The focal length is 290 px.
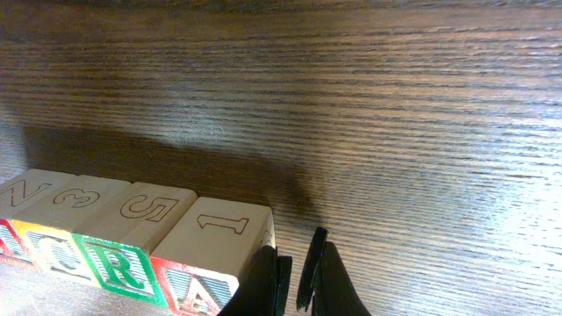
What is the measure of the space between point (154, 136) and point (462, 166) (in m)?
0.10

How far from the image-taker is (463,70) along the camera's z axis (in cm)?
6.6

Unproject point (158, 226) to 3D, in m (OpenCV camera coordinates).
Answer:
(-0.040, 0.023, 0.094)

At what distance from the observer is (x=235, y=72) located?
0.267 ft

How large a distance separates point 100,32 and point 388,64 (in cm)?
8.6

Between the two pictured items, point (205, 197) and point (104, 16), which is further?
point (205, 197)

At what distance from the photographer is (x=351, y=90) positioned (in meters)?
0.07

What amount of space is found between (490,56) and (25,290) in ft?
1.05

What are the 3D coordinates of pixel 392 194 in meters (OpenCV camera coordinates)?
(0.035, 0.011, 0.086)

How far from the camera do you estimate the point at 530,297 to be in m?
0.09

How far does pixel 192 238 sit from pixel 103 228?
32 mm

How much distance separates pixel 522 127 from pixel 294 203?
0.215ft

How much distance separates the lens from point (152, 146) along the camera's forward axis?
105mm

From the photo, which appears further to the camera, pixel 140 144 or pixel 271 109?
pixel 140 144

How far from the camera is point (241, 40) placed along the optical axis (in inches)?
3.01

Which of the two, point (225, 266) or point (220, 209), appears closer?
point (225, 266)

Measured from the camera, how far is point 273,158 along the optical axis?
0.09 metres

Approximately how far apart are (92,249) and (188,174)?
40 mm

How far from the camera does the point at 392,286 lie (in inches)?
4.12

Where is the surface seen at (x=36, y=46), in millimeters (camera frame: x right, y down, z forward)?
(-85, -39, 99)

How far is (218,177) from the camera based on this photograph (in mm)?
103
